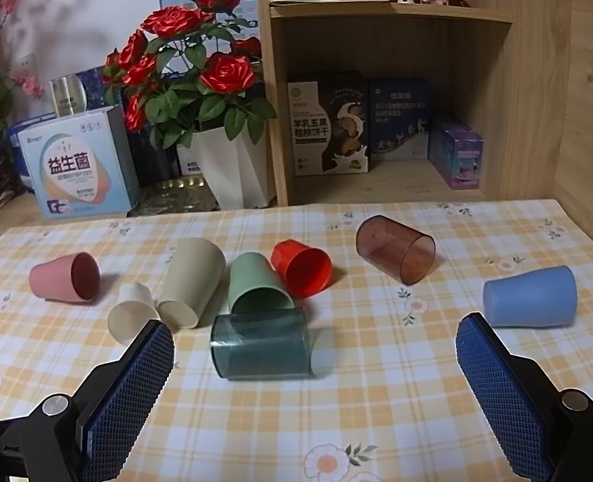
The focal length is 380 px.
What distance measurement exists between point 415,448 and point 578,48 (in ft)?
2.20

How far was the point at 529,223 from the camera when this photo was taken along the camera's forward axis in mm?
591

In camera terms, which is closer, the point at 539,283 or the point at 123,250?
the point at 539,283

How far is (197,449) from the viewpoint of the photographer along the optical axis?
308mm

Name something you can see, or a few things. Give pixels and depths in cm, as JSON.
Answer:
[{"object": "checked tablecloth", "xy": [256, 433], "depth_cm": 32.4}]

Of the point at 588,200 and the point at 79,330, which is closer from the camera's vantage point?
the point at 79,330

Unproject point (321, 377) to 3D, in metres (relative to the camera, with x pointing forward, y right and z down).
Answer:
(0.375, 0.024, 0.139)

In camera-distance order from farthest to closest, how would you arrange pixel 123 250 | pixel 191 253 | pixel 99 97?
pixel 99 97, pixel 123 250, pixel 191 253

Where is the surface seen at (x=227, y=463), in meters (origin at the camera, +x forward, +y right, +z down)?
(0.297, -0.062, 0.196)

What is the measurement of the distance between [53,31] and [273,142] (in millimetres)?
842

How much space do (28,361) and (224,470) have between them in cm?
31.0

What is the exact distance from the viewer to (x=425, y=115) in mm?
868

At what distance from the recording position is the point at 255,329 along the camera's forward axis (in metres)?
0.36

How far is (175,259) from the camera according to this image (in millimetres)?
474

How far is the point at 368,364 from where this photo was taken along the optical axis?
15.13 inches

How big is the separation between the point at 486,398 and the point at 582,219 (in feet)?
2.15

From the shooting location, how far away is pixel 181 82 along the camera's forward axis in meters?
0.54

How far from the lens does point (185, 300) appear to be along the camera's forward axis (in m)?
0.42
